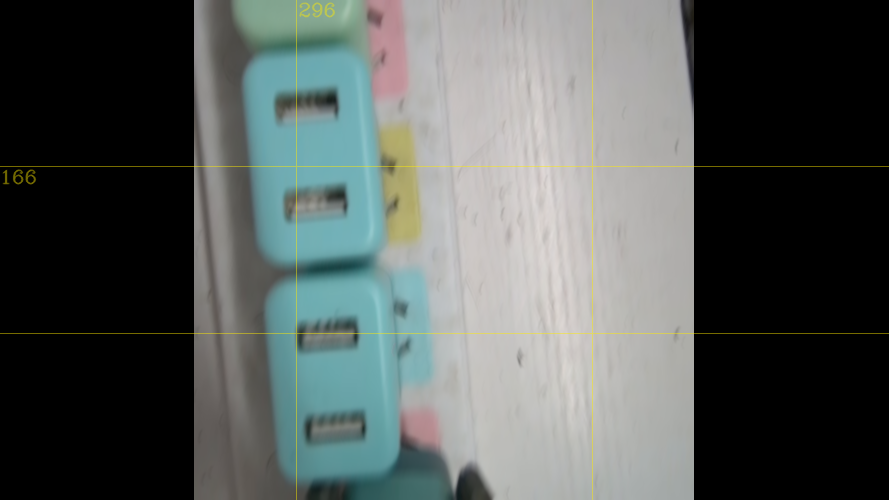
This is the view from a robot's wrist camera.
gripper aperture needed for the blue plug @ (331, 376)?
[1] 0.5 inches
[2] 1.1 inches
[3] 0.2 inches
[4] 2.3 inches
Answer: [2]
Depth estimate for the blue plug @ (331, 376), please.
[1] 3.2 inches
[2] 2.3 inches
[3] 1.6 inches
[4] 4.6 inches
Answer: [1]
